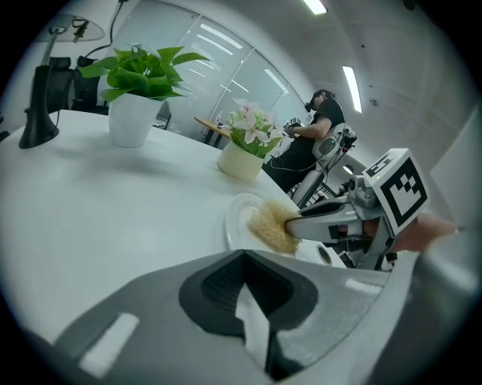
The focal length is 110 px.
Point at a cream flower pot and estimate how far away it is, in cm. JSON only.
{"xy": [238, 163], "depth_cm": 27.7}
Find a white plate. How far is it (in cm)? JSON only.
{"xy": [245, 204], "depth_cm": 21.1}
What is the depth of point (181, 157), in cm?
23.2
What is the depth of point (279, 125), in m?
0.254
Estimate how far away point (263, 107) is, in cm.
203.8
